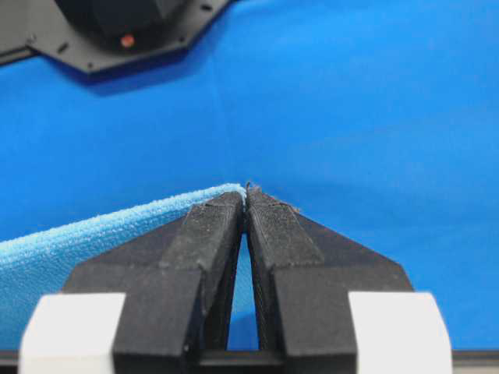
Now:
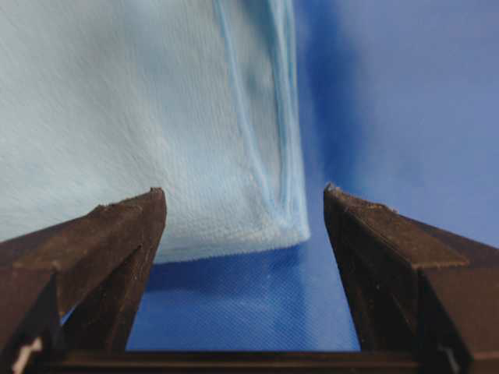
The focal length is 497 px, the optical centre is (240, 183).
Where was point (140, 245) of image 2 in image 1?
on the gripper
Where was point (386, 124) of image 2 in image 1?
out of view
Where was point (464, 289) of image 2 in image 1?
on the gripper
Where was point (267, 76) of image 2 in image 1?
out of view
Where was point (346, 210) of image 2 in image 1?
on the gripper
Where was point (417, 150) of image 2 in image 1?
out of view
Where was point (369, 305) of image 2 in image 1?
on the gripper
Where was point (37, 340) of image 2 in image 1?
on the gripper
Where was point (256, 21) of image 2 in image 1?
out of view
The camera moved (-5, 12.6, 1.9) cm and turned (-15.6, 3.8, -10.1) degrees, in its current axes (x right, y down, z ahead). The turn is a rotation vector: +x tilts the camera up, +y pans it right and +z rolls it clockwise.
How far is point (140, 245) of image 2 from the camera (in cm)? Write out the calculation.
In image 1: it moves with the camera, so can't triangulate
Depth by eye ~ 14.1 cm
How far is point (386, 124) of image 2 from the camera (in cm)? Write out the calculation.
In image 1: out of view, so can't triangulate
Depth by eye ~ 23.0 cm
